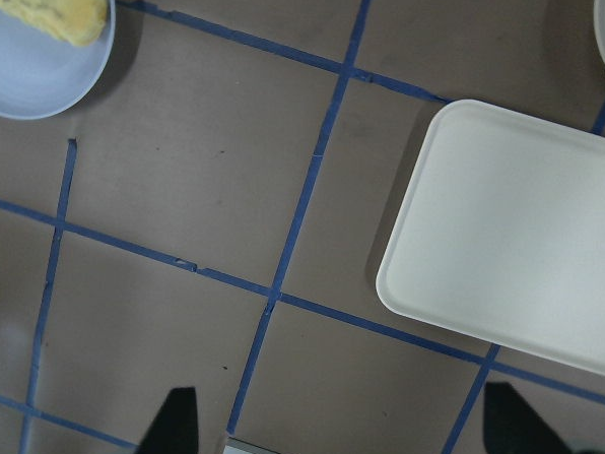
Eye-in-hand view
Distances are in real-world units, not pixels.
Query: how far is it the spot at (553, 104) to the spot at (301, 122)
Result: roughly 231 millimetres
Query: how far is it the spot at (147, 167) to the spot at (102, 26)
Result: roughly 135 millimetres
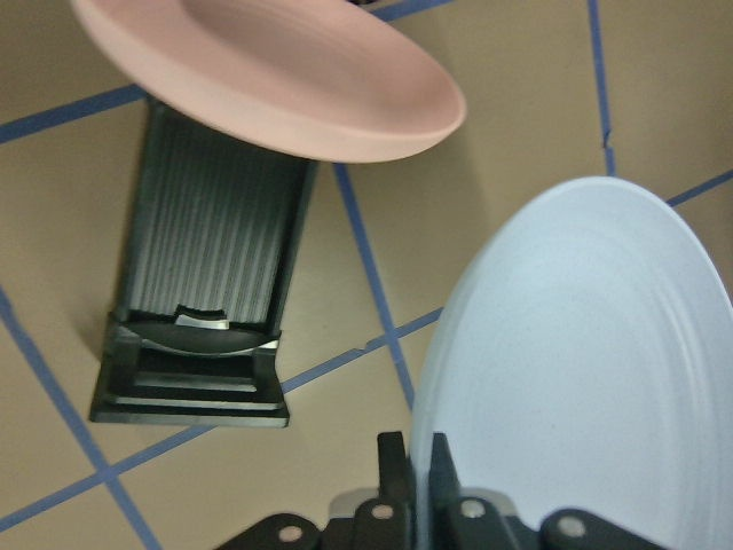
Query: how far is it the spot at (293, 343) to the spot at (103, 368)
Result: roughly 137 millimetres
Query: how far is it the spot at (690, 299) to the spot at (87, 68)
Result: roughly 344 millimetres
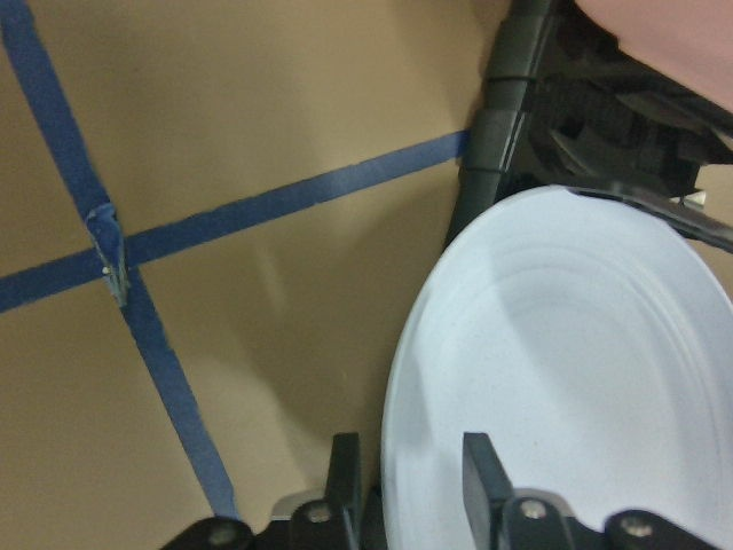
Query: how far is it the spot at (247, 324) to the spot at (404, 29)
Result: roughly 120 millimetres
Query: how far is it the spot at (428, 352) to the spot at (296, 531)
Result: roughly 87 millimetres
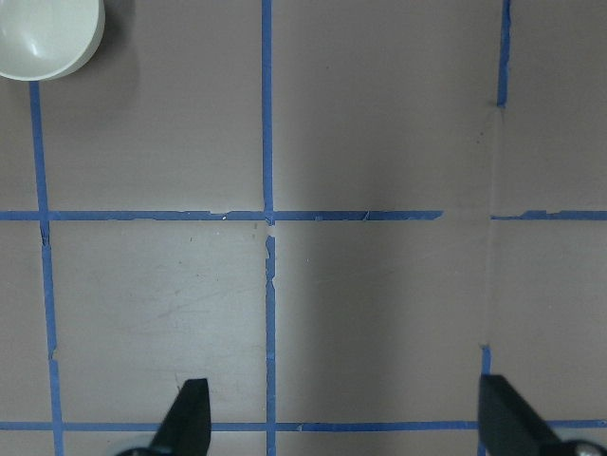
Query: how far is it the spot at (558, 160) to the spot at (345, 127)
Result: roughly 226 millimetres
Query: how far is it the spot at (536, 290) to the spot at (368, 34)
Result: roughly 324 millimetres
